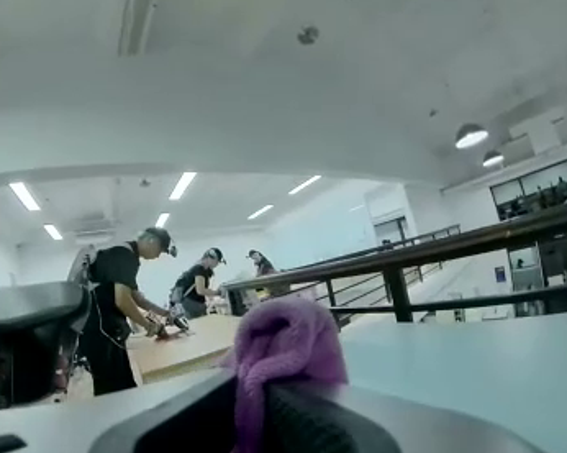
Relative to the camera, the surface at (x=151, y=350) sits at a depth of 1.1 metres.
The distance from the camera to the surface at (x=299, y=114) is 3.1 metres.
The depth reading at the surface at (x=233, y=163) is 2.4 metres.
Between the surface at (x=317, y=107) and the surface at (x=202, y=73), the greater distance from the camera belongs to the surface at (x=317, y=107).
